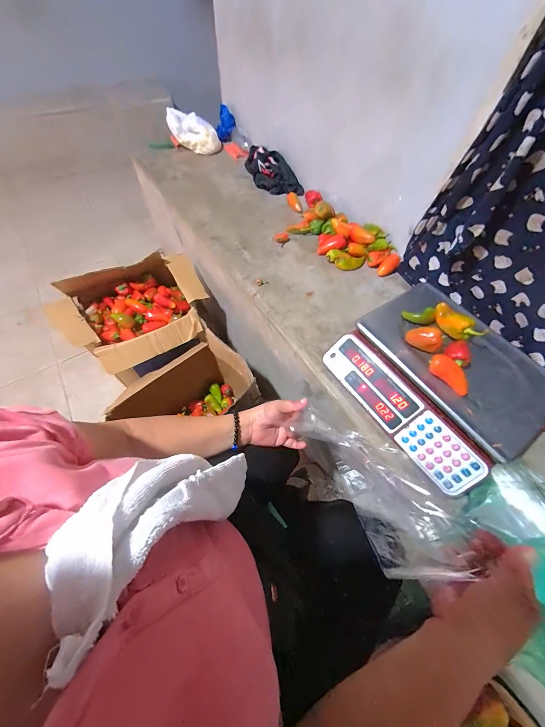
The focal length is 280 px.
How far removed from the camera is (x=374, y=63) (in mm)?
692

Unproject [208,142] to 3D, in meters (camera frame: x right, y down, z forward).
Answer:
(-0.255, -0.885, 1.119)

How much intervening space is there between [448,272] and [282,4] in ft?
2.794

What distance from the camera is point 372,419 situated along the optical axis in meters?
0.560

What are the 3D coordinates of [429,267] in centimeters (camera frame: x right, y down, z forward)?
(40.2, -24.6, 71.2)

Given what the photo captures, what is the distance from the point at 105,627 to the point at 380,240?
91.4 cm

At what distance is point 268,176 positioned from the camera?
1000 millimetres

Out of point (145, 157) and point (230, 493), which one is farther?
point (145, 157)

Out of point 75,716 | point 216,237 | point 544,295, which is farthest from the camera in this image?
point 216,237

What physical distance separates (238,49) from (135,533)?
55.08 inches

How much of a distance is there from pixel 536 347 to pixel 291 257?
2.069ft

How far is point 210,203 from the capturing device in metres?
1.063

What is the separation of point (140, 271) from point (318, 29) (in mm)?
858

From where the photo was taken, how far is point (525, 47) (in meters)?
0.416

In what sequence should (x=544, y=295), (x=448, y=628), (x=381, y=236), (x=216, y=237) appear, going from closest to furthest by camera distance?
(x=448, y=628)
(x=544, y=295)
(x=381, y=236)
(x=216, y=237)

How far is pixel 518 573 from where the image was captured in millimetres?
261

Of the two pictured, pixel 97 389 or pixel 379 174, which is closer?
pixel 379 174

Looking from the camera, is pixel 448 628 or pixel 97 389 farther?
pixel 97 389

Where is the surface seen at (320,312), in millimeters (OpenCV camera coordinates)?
(127, -136, 737)

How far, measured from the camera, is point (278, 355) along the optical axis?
2.520 ft

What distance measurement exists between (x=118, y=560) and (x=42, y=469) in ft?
0.290

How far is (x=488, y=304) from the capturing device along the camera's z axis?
0.647m

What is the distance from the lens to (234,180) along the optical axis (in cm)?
107.0
